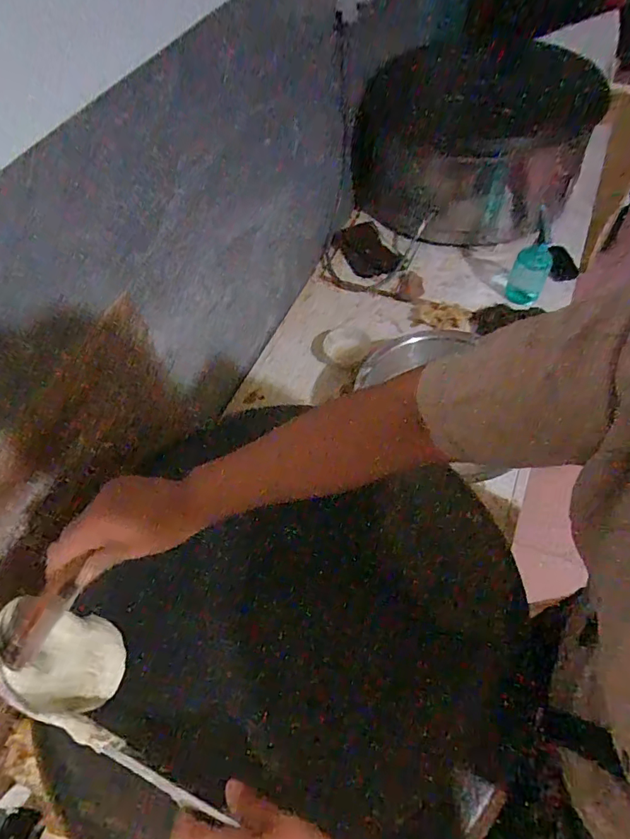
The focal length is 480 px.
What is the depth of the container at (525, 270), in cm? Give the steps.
Endpoints: (541, 242), (516, 305)
True size ≈ 15.7 cm
Apparent size = sqrt((541 - 516)^2 + (305 - 242)^2) = 68 px
Depth = focal length * true size / apparent size = 480 * 15.7 / 68 = 110.8 cm
